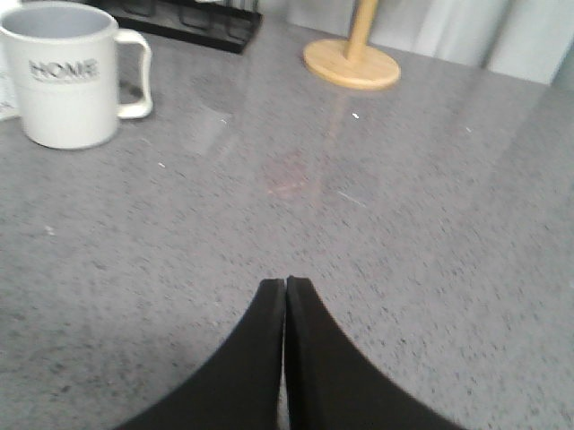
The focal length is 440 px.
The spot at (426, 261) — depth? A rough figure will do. 13 inches.
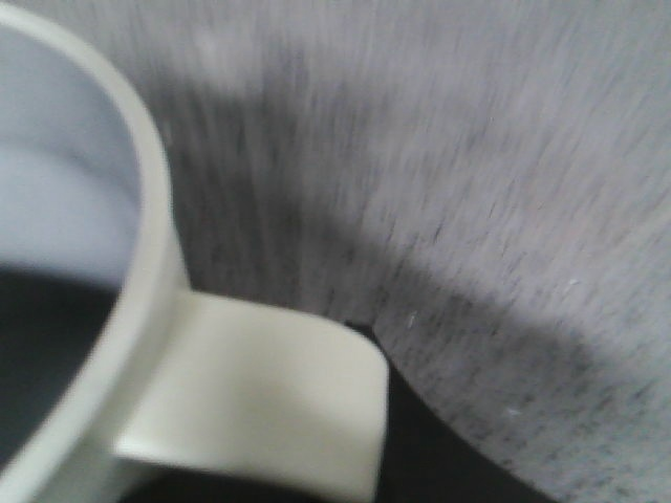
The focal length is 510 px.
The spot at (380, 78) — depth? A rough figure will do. 8 inches.
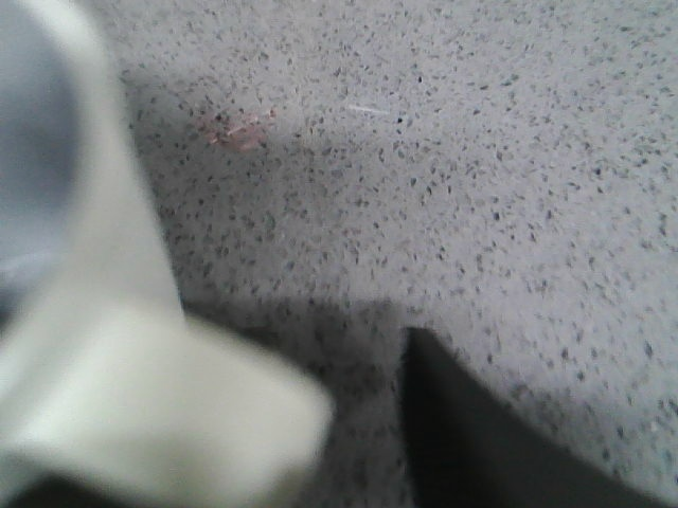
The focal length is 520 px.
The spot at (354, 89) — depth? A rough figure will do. 7 inches.
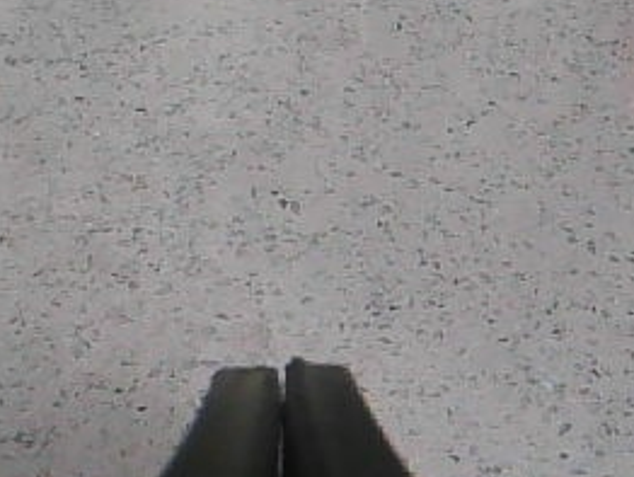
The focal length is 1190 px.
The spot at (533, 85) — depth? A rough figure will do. 15 inches.
